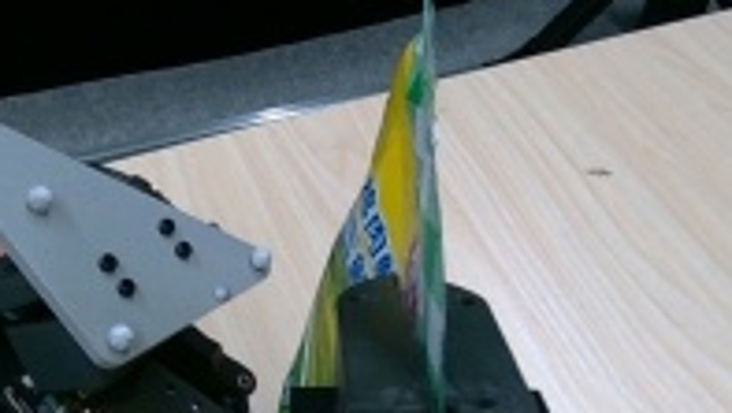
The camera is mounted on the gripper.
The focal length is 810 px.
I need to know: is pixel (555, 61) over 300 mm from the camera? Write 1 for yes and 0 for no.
1
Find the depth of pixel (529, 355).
396 mm
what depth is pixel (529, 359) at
394 mm
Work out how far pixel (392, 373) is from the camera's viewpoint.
85 mm
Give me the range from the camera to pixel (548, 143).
501 mm
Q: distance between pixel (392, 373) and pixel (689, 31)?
568 mm
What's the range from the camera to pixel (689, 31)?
589 mm
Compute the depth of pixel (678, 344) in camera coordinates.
405 mm
